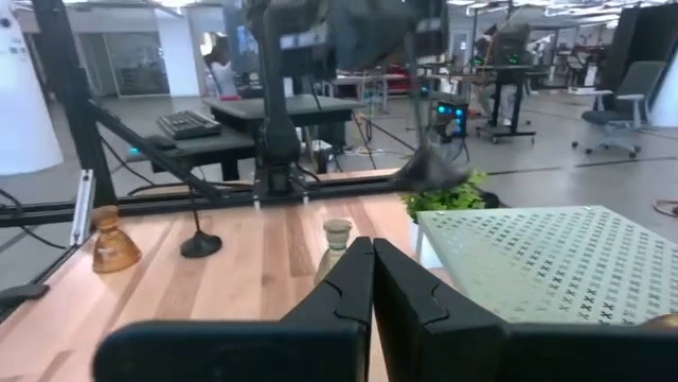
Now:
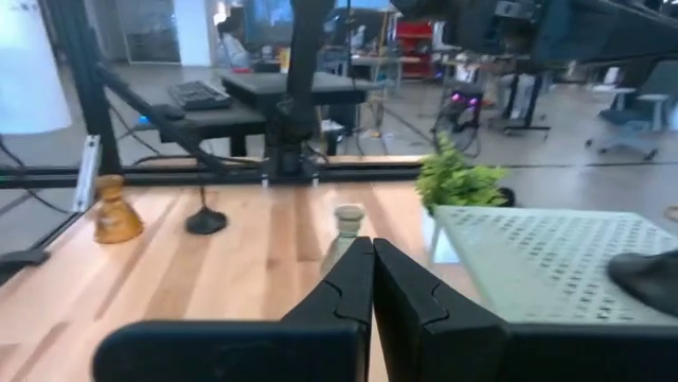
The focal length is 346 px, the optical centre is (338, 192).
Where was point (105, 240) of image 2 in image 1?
[103, 269]
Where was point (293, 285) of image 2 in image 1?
[289, 298]
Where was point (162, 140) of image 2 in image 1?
[155, 170]
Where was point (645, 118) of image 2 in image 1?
[625, 117]
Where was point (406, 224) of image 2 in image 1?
[395, 234]
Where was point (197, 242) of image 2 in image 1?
[193, 265]
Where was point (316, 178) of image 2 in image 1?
[306, 196]
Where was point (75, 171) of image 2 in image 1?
[71, 205]
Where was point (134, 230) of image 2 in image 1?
[131, 258]
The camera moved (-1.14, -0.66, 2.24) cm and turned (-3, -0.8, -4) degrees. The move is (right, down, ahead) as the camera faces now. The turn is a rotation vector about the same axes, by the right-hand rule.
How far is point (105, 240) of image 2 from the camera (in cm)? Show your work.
In image 1: (103, 269)
Lens distortion: small
Without the rotation = (103, 269) rotated by (3, 0.8, 4) degrees = (108, 234)
Shift in y = 234 - 240 = -6 px, too small to triangulate
Depth ≈ 51.4 cm
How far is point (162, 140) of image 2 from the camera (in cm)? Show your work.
In image 1: (155, 170)
Lens distortion: small
Without the rotation = (155, 170) rotated by (3, 0.8, 4) degrees = (163, 139)
Shift in x = 163 - 162 = 1 px, too small to triangulate
Depth ≈ 95.0 cm
